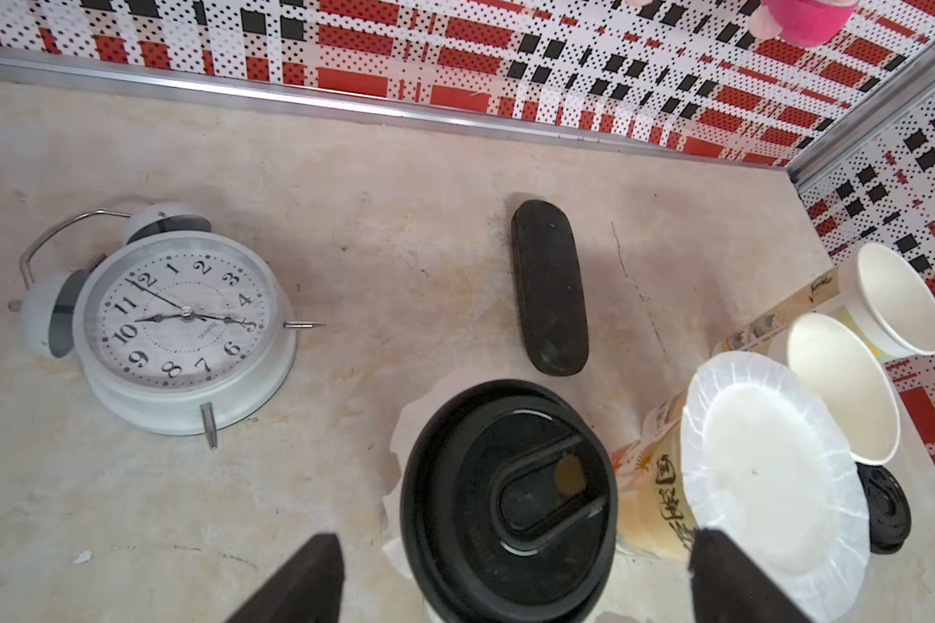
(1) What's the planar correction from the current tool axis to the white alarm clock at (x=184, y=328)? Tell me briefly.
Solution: It's 7.8 inches to the left and 2.2 inches down.
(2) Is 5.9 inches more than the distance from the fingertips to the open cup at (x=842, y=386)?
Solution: no
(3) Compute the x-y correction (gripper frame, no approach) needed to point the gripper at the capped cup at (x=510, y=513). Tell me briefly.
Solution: Shift 0.1 inches to the left and 2.1 inches down.
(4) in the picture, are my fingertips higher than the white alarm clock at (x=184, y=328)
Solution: No.
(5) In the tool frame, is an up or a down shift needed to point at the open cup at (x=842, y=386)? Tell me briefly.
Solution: You'd move down.
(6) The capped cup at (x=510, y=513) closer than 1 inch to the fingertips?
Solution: no
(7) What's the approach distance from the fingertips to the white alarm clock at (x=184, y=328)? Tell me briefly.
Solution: 7.0 inches along the approach axis.
